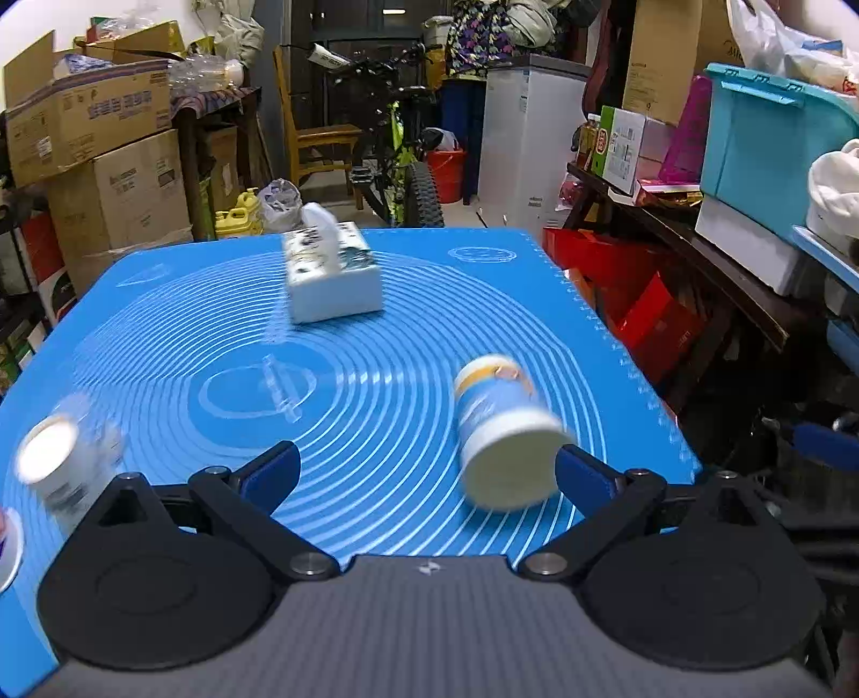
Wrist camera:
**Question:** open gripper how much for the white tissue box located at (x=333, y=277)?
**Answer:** 3.4 inches.

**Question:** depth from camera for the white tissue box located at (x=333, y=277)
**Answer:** 14.1 inches.

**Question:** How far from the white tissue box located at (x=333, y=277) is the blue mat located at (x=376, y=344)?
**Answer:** 2.9 inches.

